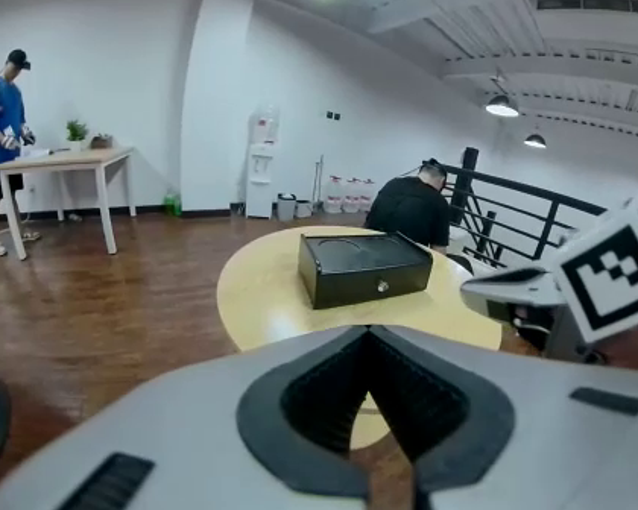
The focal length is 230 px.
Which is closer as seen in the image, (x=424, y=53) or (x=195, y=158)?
(x=195, y=158)

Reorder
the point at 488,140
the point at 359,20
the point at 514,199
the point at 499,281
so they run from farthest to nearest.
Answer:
the point at 488,140
the point at 514,199
the point at 359,20
the point at 499,281

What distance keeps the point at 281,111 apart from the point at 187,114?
110.1 centimetres

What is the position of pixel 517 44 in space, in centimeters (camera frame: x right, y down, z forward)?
(263.0, -283.8, 156.7)

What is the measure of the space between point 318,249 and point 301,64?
2993 mm

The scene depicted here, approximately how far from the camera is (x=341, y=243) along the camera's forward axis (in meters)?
0.480

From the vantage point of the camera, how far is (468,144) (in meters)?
4.130

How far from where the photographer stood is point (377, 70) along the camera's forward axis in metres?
2.652

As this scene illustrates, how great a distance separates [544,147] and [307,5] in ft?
18.599

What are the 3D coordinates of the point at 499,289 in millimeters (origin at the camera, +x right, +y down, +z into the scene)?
(164, 39, 176)

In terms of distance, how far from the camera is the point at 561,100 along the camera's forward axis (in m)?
2.277

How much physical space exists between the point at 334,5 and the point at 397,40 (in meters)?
1.140

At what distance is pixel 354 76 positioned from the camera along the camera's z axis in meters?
2.599

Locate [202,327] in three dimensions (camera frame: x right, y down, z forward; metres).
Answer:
(-0.638, 0.403, 1.241)

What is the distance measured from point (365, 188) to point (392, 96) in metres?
1.601

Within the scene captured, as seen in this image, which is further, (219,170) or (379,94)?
(379,94)

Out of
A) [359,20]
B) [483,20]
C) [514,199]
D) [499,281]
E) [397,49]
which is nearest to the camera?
[499,281]

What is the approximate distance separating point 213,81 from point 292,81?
96.5 cm

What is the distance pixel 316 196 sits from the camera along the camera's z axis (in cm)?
328.3

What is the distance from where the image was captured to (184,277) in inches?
63.22

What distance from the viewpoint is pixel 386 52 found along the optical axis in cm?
253.0

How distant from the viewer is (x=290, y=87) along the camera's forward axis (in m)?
2.406
